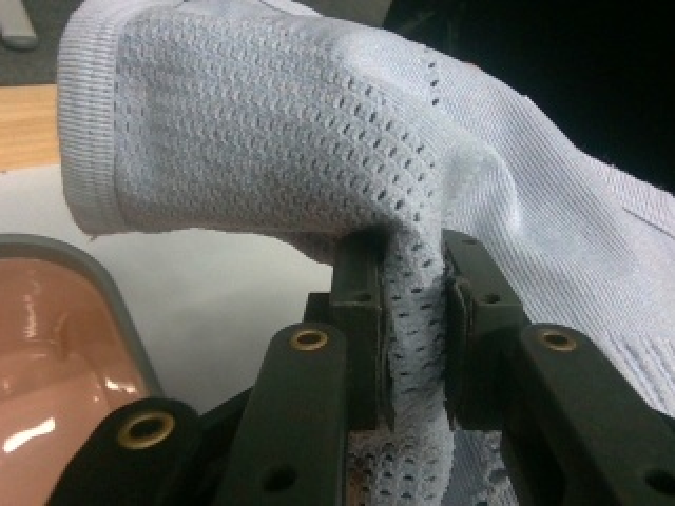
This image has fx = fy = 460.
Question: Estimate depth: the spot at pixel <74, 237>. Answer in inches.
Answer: 11.2 in

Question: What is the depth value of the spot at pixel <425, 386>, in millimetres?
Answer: 91 mm

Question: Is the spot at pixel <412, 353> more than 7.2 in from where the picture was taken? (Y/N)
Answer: N

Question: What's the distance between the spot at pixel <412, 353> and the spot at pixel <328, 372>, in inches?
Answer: 1.2 in

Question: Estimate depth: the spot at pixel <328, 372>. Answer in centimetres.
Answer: 6.5 cm

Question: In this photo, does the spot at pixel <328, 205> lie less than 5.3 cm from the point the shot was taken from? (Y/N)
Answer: N

